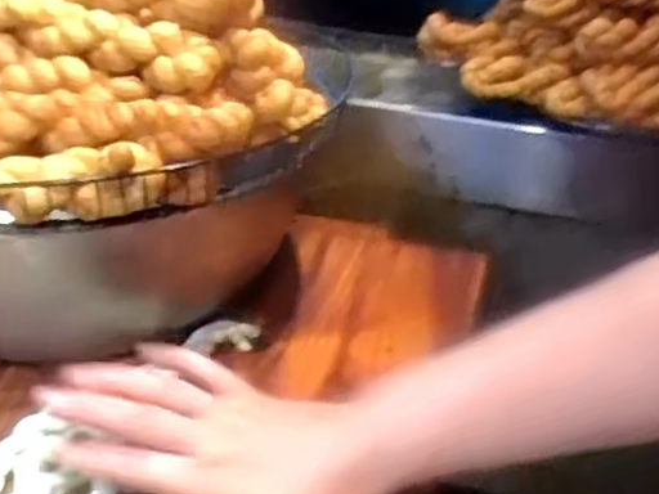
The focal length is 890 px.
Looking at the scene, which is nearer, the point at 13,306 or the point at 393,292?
the point at 13,306

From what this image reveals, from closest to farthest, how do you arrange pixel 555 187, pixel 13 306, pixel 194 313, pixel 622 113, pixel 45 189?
pixel 45 189 → pixel 13 306 → pixel 194 313 → pixel 622 113 → pixel 555 187

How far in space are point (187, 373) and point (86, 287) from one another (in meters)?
0.100

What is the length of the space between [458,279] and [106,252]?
0.986 ft

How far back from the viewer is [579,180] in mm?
781

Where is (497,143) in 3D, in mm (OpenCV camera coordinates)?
(148, -91, 780)

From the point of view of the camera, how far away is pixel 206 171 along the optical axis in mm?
477

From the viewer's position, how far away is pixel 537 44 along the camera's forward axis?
0.775 meters

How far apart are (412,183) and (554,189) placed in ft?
0.420

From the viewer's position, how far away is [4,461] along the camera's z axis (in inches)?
19.69

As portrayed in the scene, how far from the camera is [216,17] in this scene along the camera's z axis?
1.662 ft

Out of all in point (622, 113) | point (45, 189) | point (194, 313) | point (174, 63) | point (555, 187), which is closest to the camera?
point (45, 189)

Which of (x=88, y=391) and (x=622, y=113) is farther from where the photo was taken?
(x=622, y=113)

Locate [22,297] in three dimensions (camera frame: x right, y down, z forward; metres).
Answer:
(-0.184, 0.030, 0.542)

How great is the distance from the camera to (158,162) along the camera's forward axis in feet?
1.484

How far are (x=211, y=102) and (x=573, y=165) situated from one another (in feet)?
1.247

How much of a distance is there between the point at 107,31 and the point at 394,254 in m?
0.330

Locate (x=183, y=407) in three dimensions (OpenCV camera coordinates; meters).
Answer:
(-0.077, 0.084, 0.475)

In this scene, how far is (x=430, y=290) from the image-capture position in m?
0.705

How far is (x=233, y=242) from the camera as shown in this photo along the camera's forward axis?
582mm

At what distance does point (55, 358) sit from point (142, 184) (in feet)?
0.636

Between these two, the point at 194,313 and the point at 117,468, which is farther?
the point at 194,313

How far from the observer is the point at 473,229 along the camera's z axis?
83.0 cm
